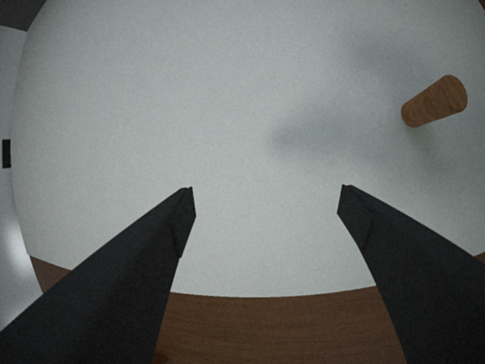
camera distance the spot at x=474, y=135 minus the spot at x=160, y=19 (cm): -10
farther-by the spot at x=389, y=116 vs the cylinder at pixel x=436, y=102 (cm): 6
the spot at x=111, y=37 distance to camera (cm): 25
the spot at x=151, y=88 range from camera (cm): 23
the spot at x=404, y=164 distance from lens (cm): 15
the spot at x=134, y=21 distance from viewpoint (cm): 23
